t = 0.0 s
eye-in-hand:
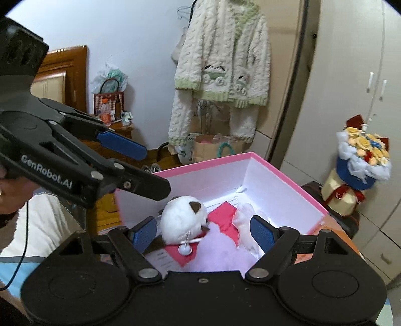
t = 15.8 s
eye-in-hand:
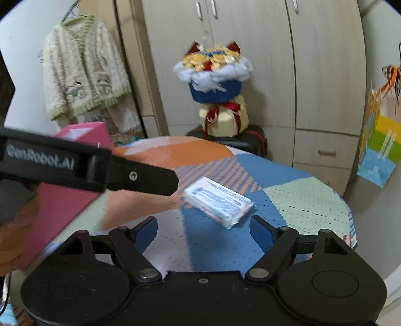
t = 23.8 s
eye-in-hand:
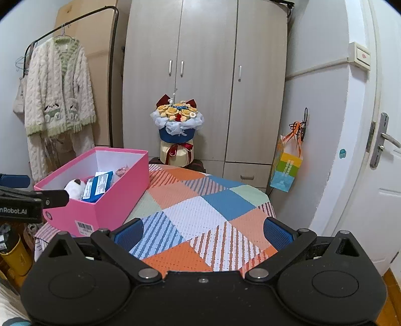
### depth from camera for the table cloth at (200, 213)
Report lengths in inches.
18.5

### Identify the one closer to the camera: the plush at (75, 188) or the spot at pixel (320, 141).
plush at (75, 188)

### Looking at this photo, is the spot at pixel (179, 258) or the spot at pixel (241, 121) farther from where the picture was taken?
spot at pixel (241, 121)

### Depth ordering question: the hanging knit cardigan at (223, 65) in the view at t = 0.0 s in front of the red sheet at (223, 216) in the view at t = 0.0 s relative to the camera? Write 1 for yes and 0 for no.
0

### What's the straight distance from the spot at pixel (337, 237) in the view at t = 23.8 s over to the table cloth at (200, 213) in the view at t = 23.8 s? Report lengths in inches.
16.1

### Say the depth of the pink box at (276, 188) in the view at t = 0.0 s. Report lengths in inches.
13.8

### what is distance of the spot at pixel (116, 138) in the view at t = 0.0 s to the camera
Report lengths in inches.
6.8

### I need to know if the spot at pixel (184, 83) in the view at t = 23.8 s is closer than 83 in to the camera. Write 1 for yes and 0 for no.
1

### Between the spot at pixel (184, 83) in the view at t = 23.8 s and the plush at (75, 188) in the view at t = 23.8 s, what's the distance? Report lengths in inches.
35.9

